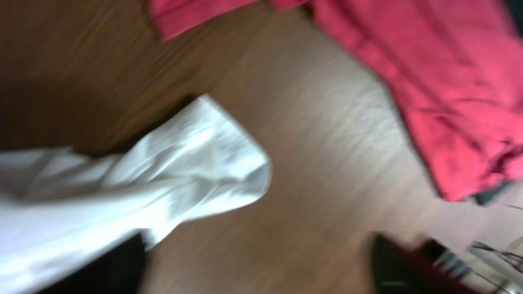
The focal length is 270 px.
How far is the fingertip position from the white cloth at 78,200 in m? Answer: 0.143 m
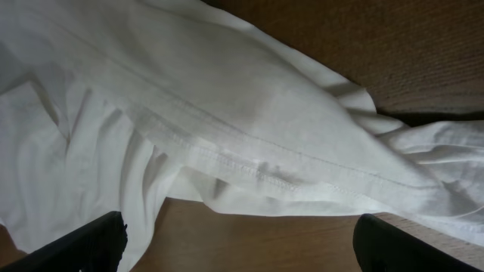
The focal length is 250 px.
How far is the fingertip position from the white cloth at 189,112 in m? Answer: 0.105 m
